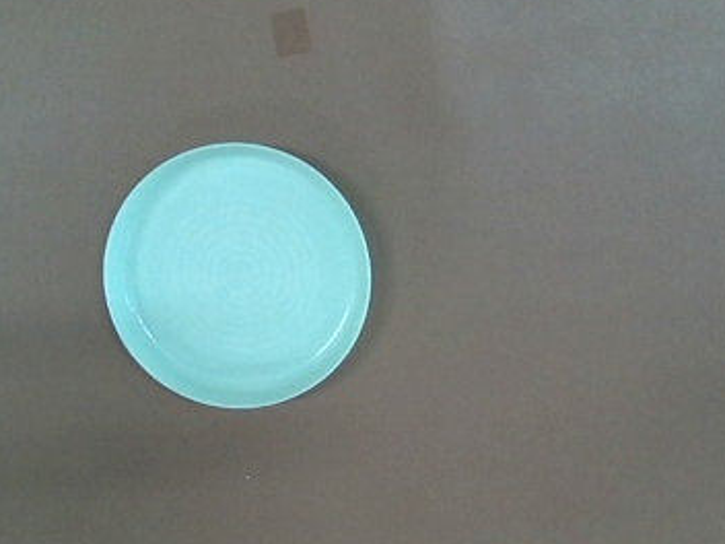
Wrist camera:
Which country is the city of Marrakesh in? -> Marrakesh is in Morocco.
How far away does the green plate at 237,277 sit from the point where this was shot? -> 56.4 centimetres.
Estimate how far from the lens the spot at 647,126 is. -> 54.8 centimetres.
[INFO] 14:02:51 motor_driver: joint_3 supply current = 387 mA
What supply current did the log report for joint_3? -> The log reported a supply current of 387 mA for joint_3.
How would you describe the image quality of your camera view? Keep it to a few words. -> Slightly soft and grainy, dimly lit.
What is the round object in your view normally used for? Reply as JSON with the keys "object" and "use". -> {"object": "plate", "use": "serving or holding food"}
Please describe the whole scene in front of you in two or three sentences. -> I'm looking down at a plain, brownish-grey surface with a round turquoise plate on it, left of centre. The plate looks empty and has faint concentric rings in the middle. Near the top edge there is a small brown rectangular patch, and the rest of the surface is mostly bare.
How much distance separates the camera from the spot at 19,17? -> 54.3 centimetres.
